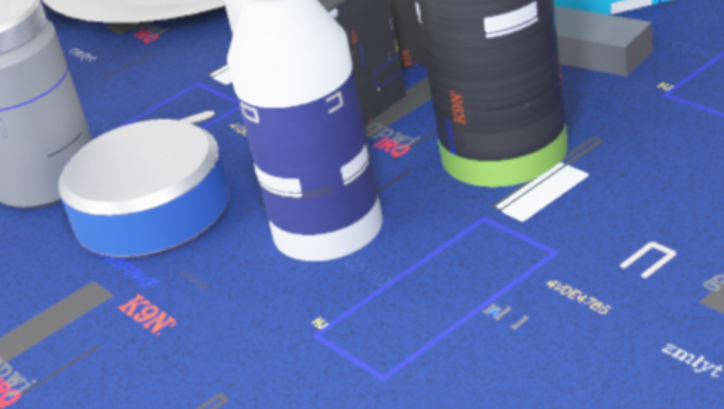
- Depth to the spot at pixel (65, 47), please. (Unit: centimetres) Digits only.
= 91
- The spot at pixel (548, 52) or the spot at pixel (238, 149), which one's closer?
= spot at pixel (548, 52)
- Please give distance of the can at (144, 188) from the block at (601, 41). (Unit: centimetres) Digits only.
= 26
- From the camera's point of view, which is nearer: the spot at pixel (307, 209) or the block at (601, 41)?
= spot at pixel (307, 209)
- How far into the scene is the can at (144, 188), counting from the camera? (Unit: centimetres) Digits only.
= 67
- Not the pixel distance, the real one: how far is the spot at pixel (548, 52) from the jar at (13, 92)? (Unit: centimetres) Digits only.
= 27
